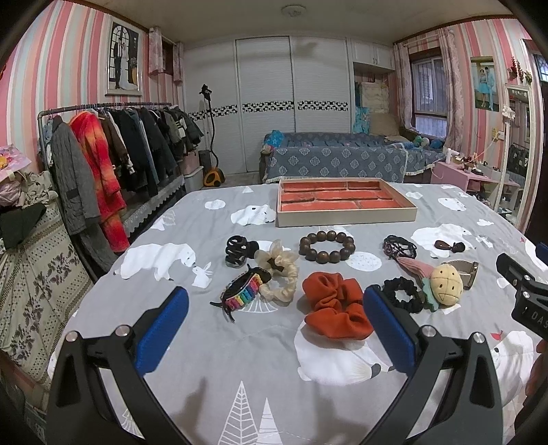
Question: i need the depth for pixel <109, 260>
Give it in meters.
Answer: 1.01 m

Question: Find the distance between pixel <327, 134> and the camera. Give it in meters.
Answer: 3.26 m

Question: How far does the camera sit from pixel <378, 137> (meters)?
Answer: 3.10 m

Question: Taking pixel <327, 255> as the closer one, how much farther is pixel <381, 113> (meters)?
Answer: 2.83 m

Question: Range to pixel <324, 332> (meters)?
Answer: 0.19 m

Question: Q: distance between pixel <327, 255> and pixel <327, 134> (meters)?
Answer: 3.42 m

Question: What's the range from the camera to pixel <325, 90> (meters)?
Answer: 3.03 m

